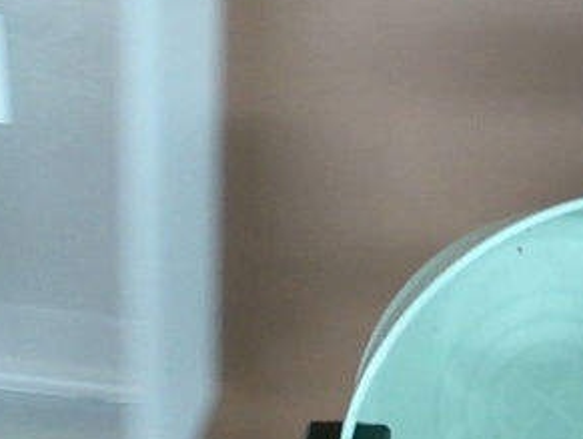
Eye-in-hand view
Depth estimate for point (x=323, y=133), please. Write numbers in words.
thirty-two centimetres
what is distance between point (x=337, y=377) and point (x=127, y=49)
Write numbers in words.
seventeen centimetres
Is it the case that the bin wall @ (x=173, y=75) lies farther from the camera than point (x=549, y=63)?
no
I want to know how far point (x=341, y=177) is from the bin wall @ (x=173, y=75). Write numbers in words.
ten centimetres
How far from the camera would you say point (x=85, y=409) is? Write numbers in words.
thirty-six centimetres
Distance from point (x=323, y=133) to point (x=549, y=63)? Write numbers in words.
nine centimetres
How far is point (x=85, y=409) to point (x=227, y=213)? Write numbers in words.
eleven centimetres
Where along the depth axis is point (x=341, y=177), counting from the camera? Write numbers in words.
thirty-two centimetres
